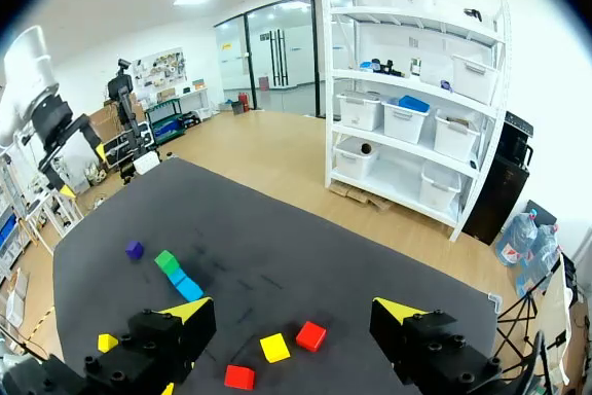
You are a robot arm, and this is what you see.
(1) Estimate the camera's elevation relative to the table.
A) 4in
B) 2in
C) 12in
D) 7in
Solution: C) 12in
